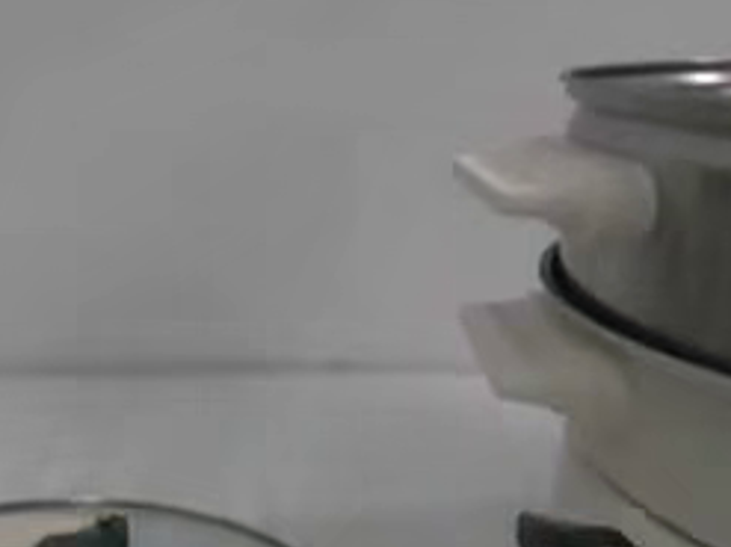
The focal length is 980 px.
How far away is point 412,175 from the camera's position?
0.66 metres

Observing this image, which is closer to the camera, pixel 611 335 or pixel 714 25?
pixel 611 335

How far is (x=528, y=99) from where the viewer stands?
64.9 centimetres

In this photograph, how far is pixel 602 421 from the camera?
0.30 m

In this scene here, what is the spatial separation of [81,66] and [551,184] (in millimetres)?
418

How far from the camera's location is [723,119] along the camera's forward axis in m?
0.26

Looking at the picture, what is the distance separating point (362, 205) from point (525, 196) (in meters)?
0.37

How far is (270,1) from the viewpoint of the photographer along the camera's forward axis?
61.7 centimetres

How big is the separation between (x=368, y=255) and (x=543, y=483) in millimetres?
207

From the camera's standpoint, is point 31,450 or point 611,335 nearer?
point 611,335

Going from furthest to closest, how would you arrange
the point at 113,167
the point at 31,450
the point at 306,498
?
the point at 113,167, the point at 31,450, the point at 306,498

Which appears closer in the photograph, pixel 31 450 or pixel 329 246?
pixel 31 450

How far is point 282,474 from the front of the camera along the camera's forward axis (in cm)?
52.5

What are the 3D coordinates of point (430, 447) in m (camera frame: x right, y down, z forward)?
(0.036, 0.101, 0.565)

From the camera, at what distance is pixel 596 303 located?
30.9 centimetres

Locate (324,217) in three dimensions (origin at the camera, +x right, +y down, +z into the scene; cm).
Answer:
(-2.9, -3.7, 65.6)

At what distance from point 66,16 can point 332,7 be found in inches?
6.66

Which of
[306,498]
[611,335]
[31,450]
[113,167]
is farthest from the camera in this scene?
[113,167]

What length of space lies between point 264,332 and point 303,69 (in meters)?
0.18

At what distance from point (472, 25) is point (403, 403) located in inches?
9.65

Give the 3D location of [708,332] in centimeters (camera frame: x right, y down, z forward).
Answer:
(9.1, 1.6, 26.7)

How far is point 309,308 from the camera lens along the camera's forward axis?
672mm

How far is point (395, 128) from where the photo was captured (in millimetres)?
645
